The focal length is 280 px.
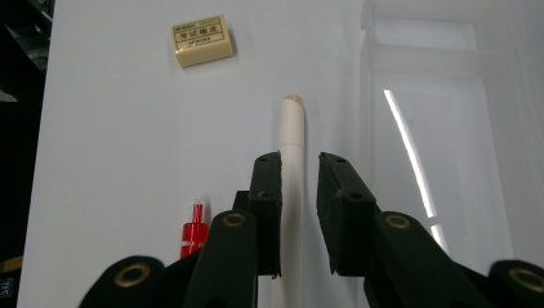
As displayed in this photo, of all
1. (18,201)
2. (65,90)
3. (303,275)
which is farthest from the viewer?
(18,201)

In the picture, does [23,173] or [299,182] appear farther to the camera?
[23,173]

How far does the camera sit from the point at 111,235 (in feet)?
0.44

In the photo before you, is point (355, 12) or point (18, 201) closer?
point (355, 12)

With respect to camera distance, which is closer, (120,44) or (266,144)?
(266,144)

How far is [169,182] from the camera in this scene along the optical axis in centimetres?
14.2

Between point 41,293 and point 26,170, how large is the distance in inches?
7.46

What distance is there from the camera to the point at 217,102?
157mm

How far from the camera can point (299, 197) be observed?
4.72 inches

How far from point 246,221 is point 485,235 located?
119 mm

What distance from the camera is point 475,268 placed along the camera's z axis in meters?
0.12

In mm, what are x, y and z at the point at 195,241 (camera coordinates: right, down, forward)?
(-33, 37, 118)

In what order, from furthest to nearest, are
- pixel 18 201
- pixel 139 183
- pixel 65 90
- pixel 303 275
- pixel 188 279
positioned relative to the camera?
1. pixel 18 201
2. pixel 65 90
3. pixel 139 183
4. pixel 303 275
5. pixel 188 279

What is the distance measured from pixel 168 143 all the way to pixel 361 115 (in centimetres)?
10.5

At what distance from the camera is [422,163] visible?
0.457 feet

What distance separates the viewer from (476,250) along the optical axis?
124mm

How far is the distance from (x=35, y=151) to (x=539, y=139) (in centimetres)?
38.8

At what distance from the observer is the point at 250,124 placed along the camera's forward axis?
0.15 metres

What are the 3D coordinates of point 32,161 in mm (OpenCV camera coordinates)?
(-229, 7, 264)

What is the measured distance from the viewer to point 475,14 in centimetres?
17.1

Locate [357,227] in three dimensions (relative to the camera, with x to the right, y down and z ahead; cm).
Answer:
(2.2, 1.9, 7.1)

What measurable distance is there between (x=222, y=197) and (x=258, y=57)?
0.283 ft

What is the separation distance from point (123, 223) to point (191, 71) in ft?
0.30
